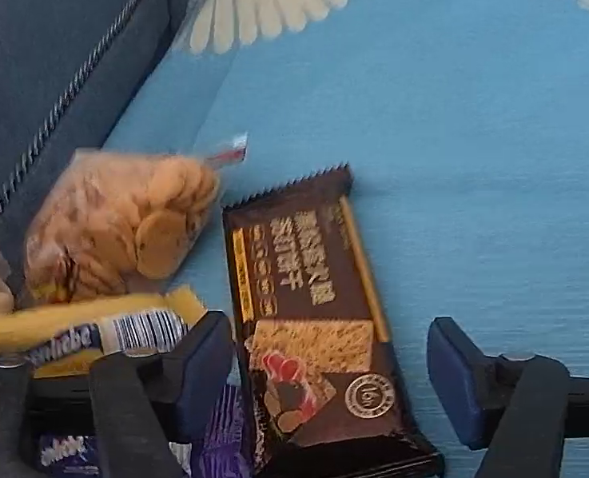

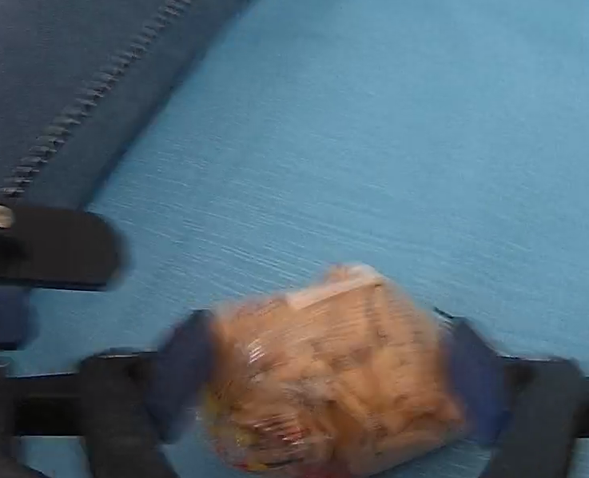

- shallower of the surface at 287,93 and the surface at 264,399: The surface at 264,399
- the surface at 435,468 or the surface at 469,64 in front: The surface at 435,468
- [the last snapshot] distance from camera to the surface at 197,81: 12 inches
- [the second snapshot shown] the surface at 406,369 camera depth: 5 inches
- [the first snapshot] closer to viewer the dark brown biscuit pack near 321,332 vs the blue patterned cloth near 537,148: The dark brown biscuit pack
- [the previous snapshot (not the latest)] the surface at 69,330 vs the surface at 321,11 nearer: The surface at 69,330
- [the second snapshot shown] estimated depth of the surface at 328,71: 11 inches
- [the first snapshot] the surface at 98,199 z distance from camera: 9 inches
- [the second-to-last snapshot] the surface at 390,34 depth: 12 inches
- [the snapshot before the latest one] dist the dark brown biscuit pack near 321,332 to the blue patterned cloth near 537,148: 5 inches
